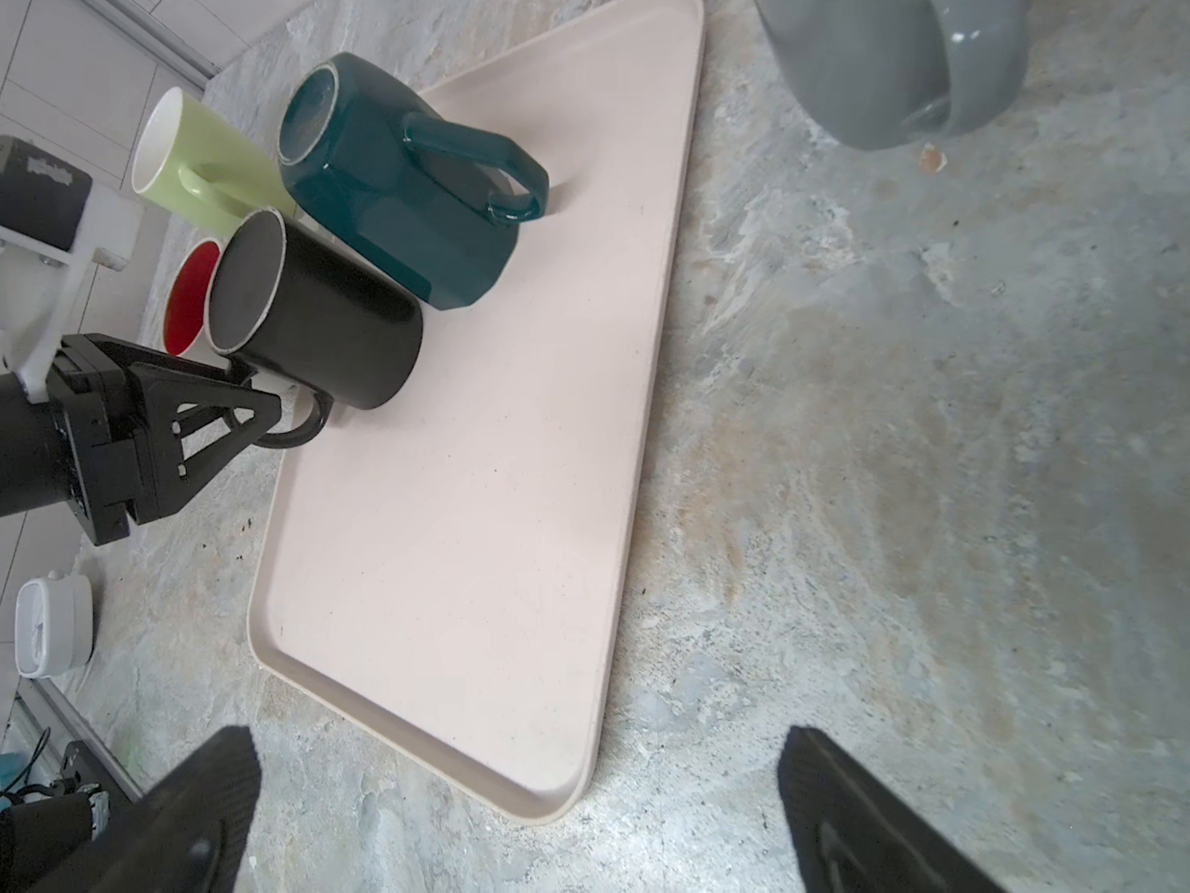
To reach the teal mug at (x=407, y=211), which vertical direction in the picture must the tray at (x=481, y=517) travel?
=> up
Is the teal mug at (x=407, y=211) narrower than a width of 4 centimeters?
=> no
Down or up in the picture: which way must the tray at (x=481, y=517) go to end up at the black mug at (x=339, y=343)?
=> up
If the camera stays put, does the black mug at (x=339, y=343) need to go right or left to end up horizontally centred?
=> right
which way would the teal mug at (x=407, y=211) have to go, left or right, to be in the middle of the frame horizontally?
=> right
